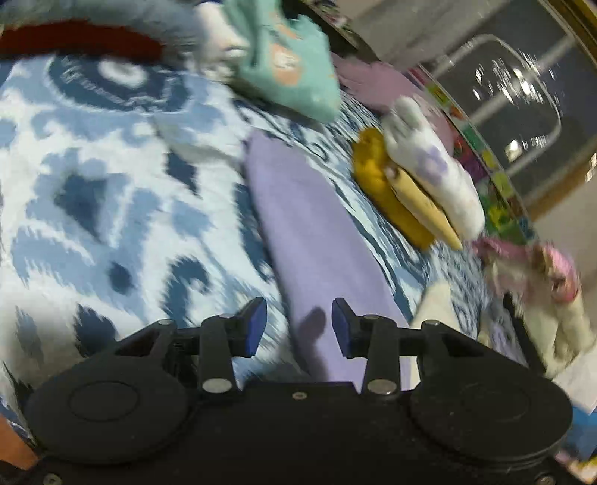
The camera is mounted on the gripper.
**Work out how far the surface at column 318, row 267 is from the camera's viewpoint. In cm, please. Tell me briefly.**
The surface at column 318, row 267 lies at roughly 20.4 cm from the camera.

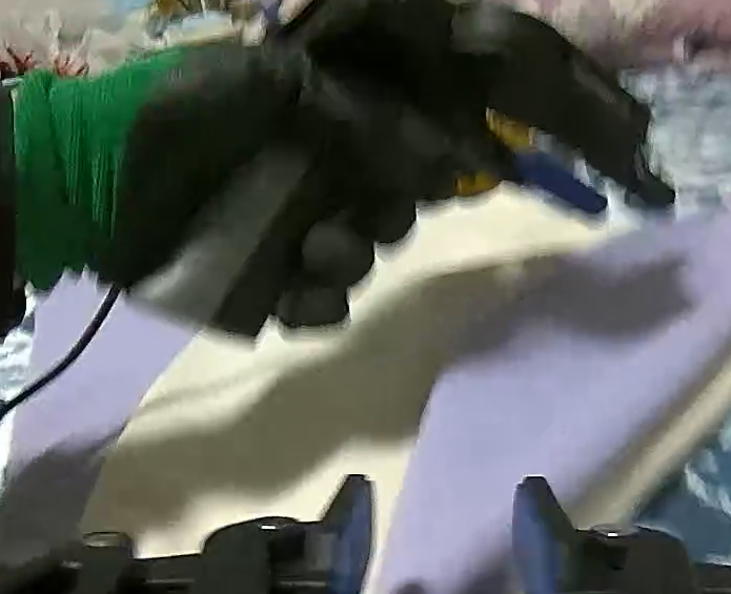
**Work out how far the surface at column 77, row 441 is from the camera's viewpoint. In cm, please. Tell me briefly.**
The surface at column 77, row 441 lies at roughly 32.6 cm from the camera.

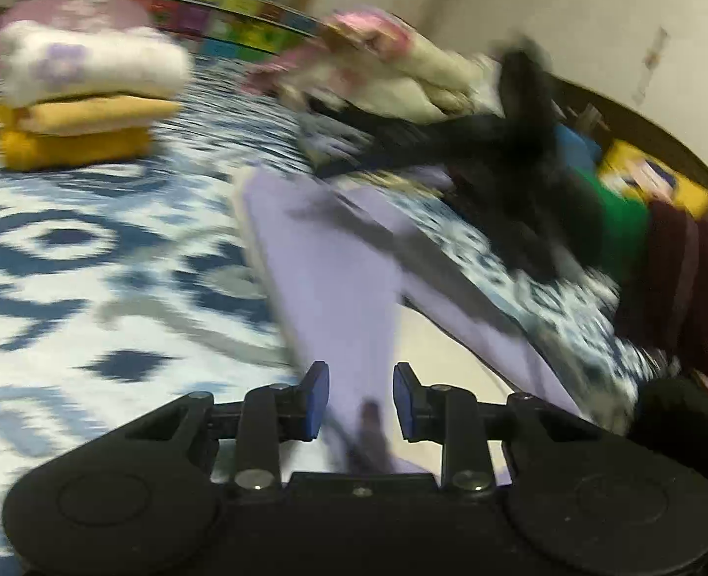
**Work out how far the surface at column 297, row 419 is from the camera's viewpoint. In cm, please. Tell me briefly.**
The surface at column 297, row 419 lies at roughly 9.6 cm from the camera.

